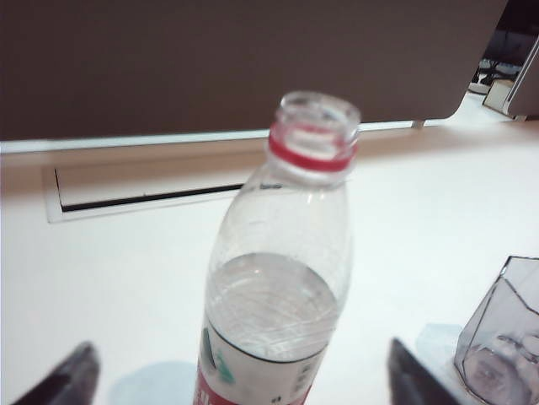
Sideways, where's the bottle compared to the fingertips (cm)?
right: 0.9cm
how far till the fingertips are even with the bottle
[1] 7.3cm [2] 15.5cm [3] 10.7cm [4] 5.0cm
4
